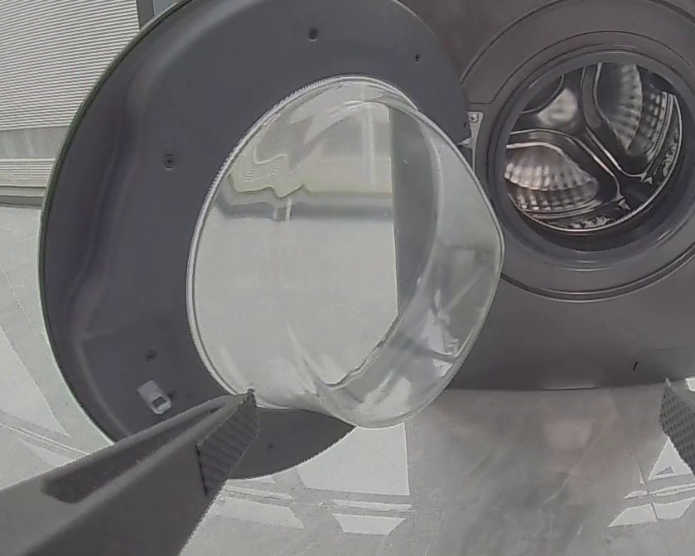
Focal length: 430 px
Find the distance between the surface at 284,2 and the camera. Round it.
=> About 24 centimeters from the camera.
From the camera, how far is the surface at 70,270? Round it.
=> It's roughly 24 centimeters from the lens.
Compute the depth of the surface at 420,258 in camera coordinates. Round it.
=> Estimated at 44 centimeters.
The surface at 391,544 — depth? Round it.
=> 60 centimeters or so.
